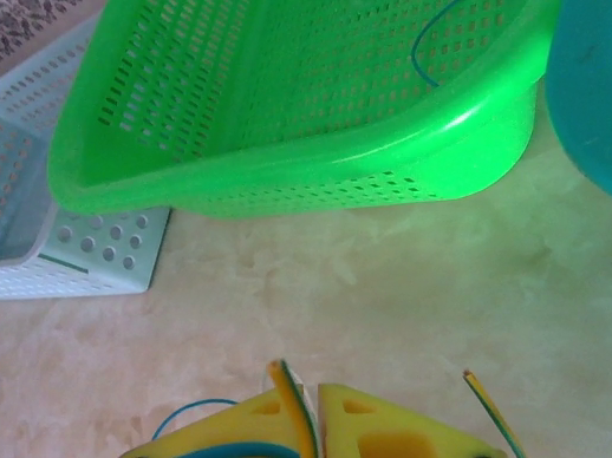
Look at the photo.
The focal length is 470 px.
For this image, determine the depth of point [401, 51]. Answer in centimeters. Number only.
26.2

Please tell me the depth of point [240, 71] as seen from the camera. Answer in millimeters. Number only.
333

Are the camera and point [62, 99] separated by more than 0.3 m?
Yes

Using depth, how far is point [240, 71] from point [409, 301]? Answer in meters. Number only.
0.214

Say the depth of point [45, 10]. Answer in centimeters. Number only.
59.6

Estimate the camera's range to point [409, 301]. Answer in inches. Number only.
8.0

